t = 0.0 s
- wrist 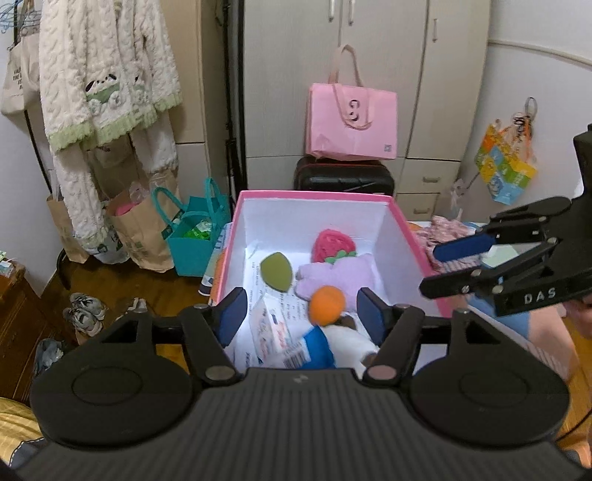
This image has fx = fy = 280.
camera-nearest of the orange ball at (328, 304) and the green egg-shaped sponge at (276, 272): orange ball
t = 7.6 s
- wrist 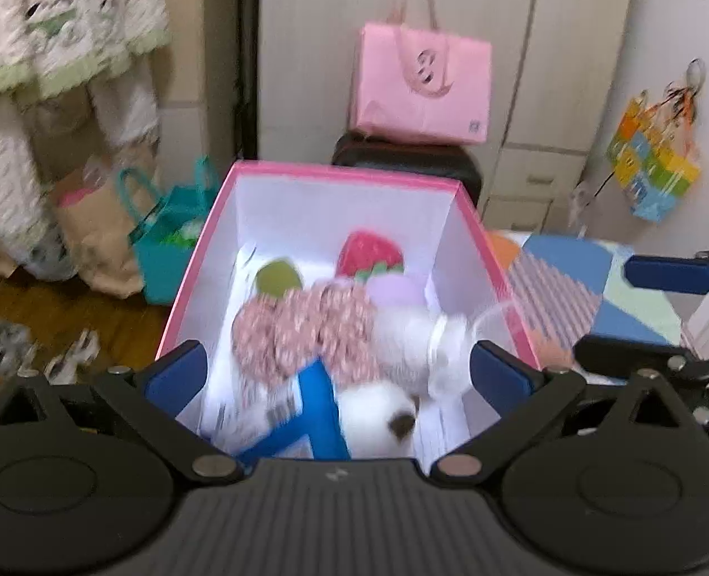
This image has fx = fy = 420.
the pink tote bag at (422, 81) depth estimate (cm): 85.8
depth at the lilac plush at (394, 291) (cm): 35.1
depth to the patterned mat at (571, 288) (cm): 43.8
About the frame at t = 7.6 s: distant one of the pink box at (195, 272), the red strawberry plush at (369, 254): red strawberry plush
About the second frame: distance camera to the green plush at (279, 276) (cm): 35.0
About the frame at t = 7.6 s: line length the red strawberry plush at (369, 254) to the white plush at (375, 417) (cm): 17.8
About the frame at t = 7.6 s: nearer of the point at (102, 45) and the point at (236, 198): point at (236, 198)
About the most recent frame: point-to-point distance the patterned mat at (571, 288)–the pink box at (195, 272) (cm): 39.8
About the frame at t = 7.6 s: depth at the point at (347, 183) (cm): 35.3
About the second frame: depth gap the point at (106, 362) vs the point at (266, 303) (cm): 71.4
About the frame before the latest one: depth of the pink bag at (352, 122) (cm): 89.4
